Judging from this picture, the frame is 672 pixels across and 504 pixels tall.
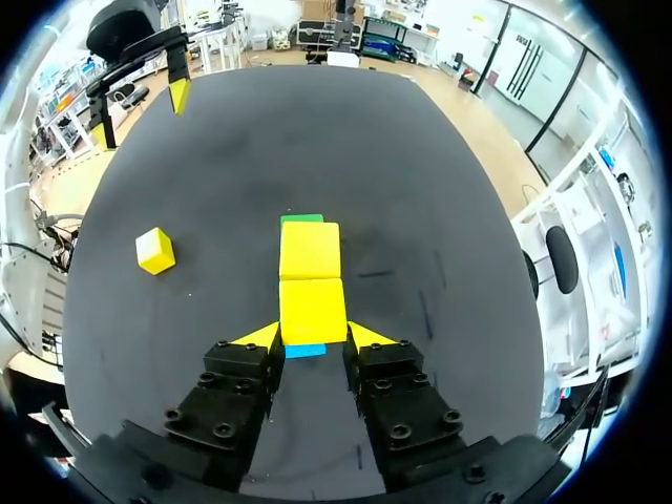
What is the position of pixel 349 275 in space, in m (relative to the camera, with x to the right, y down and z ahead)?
(0.024, 0.027, 0.199)

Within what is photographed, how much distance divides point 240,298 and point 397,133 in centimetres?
31.4

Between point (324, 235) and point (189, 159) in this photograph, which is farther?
point (189, 159)

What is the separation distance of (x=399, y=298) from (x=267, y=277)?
0.122 meters

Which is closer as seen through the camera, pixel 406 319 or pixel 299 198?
pixel 406 319

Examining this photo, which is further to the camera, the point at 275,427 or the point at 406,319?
the point at 406,319

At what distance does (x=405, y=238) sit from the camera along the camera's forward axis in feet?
0.724

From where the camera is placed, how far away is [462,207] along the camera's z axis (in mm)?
250

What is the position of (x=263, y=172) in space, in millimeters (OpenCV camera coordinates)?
(-69, -85, 243)

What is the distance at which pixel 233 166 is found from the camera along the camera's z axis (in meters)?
0.244

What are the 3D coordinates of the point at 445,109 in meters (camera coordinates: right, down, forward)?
(1.460, -1.609, 1.966)

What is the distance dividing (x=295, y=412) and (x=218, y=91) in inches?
20.69

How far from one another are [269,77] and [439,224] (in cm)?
44.5

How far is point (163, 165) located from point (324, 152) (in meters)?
0.232

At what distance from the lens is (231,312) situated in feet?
0.573

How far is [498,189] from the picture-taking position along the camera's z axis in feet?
4.748

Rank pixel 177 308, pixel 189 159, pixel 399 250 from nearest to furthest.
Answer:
pixel 177 308, pixel 399 250, pixel 189 159

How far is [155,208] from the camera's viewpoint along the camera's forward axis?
0.694 feet

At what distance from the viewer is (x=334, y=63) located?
175.8 centimetres

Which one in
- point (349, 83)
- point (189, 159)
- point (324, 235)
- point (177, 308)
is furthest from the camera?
point (349, 83)

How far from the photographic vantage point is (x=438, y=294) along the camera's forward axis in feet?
0.645

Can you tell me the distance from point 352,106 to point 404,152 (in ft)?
0.437

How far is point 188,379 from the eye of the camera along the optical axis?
14.2 centimetres
